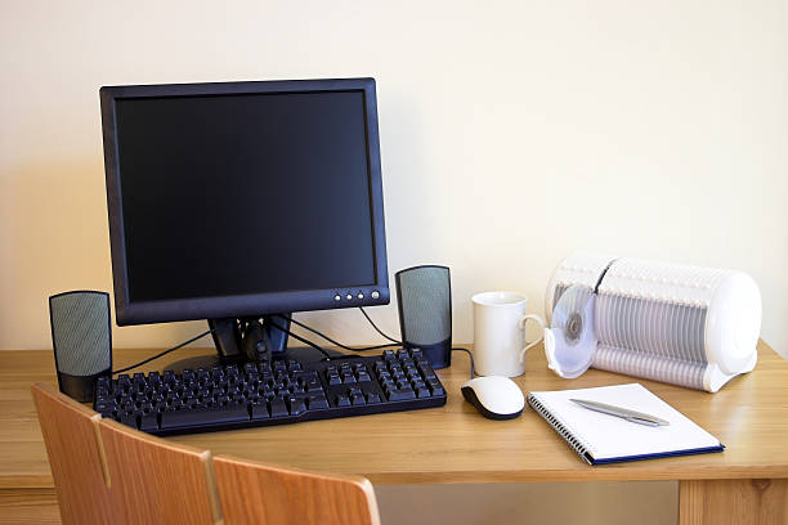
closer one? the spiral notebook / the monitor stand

the spiral notebook

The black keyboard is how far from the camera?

approximately 1.4 metres

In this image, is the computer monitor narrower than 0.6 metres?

yes

